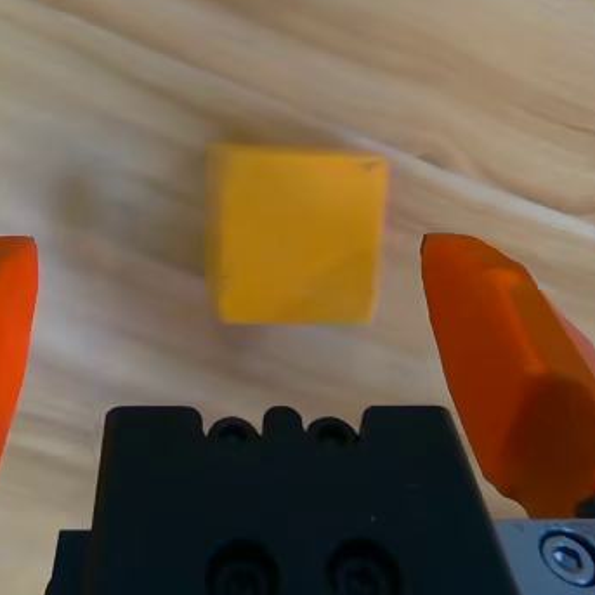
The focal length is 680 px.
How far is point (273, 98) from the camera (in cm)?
19.2
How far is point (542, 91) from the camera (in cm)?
19.6
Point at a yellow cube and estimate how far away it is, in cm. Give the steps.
Location: (299, 214)
Opposite edges: (296, 321), (299, 149)
Size in pixels = √((299 − 296)² + (321 − 149)²) = 172 px
Real size ≈ 4.1 cm
Distance from the camera = focal length × real size / size in pixels = 680 × 4.1 / 172 = 16.2 cm
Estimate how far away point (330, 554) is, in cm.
6.6
